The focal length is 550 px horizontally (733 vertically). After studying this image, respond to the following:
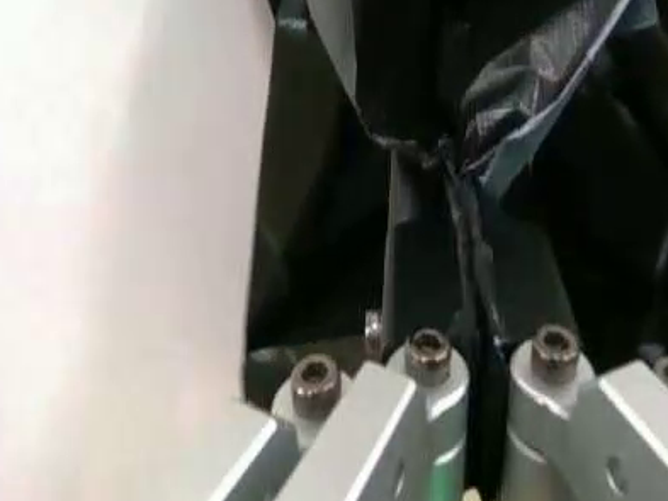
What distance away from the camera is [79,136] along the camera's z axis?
308 mm

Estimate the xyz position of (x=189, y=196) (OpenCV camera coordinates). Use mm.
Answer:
(-85, -25, 344)

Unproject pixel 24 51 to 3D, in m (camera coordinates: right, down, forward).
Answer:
(-0.147, -0.072, 0.281)

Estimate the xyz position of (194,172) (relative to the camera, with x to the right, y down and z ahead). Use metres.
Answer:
(-0.081, -0.035, 0.338)

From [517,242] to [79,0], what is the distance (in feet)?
0.806

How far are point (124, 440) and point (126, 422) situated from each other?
0.010 meters

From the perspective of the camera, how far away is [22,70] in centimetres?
28.4

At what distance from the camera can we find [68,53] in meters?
0.286

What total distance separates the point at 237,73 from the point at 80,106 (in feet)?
0.263

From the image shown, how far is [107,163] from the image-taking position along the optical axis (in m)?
0.319

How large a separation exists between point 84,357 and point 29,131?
121 mm

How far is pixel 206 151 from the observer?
0.334 m

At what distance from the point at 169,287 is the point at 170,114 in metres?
0.093

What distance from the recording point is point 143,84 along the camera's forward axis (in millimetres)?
305

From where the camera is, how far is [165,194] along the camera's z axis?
33.9cm

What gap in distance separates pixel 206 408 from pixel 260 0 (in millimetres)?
232

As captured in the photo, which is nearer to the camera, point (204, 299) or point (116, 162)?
point (116, 162)

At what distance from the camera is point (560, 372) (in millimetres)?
87

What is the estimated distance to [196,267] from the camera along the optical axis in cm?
36.9
